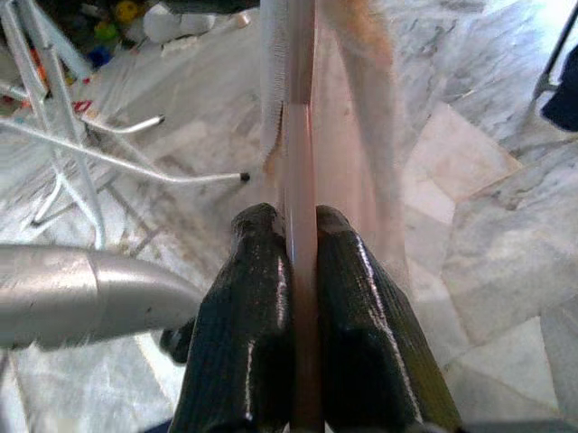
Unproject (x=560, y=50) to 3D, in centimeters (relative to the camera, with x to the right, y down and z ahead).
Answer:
(69.8, -41.8, 93.4)

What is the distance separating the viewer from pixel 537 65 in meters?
1.09

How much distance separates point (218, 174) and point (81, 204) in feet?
1.62

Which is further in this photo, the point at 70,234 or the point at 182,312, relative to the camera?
the point at 70,234

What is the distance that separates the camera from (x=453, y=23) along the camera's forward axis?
131.3 centimetres

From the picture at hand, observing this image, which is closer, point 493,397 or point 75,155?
point 493,397

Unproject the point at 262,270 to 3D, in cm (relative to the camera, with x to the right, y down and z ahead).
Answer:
(-0.5, 1.0, 6.4)

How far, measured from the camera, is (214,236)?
1046 millimetres

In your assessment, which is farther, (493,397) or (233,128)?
(233,128)

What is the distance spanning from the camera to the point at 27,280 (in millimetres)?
283

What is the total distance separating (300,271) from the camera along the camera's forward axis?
0.07 meters

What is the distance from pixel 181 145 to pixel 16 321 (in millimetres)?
1115

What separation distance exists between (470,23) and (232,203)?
1.05 m

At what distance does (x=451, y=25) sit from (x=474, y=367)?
1.17m

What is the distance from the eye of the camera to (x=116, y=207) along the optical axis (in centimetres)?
123.9

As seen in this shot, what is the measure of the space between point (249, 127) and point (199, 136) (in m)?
0.20

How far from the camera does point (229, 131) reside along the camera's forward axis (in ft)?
4.24

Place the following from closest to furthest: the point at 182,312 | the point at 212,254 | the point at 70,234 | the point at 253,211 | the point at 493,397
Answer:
the point at 253,211
the point at 182,312
the point at 493,397
the point at 212,254
the point at 70,234

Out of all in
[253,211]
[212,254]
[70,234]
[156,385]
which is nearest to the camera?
[253,211]

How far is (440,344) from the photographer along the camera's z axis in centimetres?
74.3

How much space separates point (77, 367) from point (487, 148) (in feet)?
3.98

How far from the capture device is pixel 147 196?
1.23 meters

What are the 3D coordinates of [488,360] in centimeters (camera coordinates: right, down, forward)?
(38.8, 28.7, 70.4)
